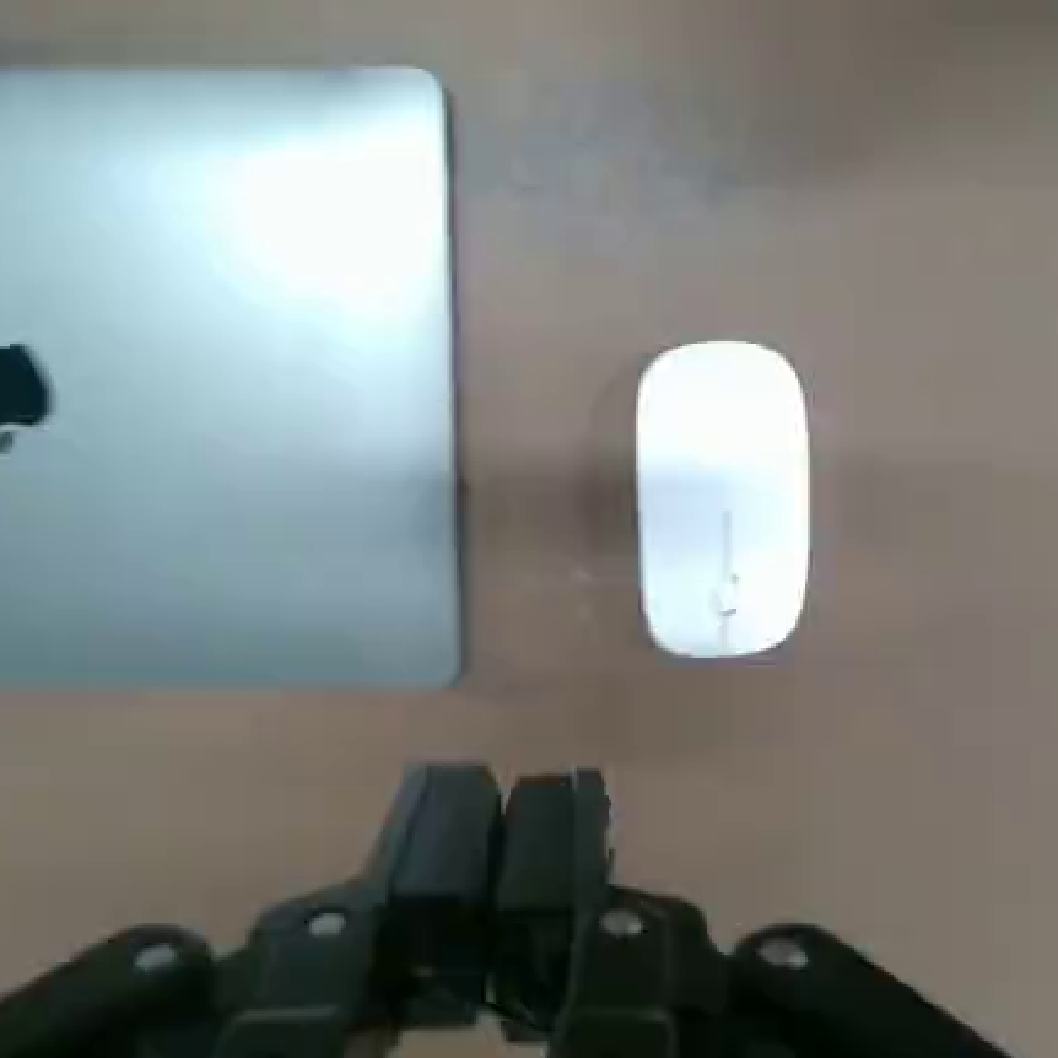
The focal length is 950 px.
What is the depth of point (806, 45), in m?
0.315
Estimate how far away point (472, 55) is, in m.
0.315
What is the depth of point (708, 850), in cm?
36.8
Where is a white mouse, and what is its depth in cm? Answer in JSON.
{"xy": [720, 406], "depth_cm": 32.7}
